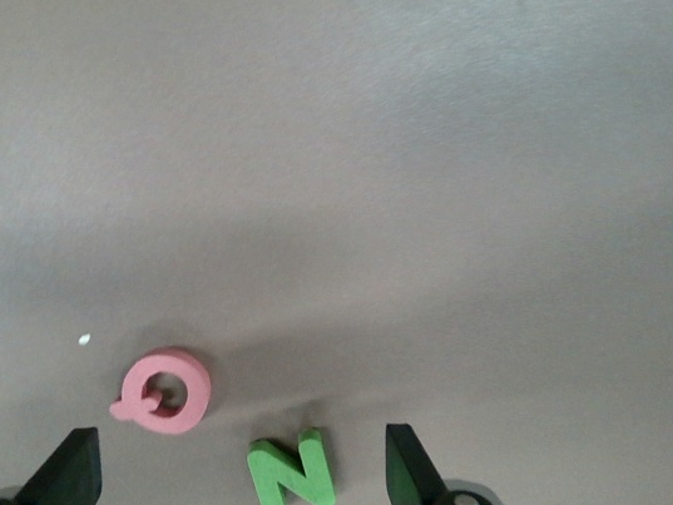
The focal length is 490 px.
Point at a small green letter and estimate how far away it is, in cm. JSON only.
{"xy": [276, 471], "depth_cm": 18.6}
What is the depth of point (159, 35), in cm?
16.5
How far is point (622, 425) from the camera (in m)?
0.185
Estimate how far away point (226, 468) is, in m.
0.197
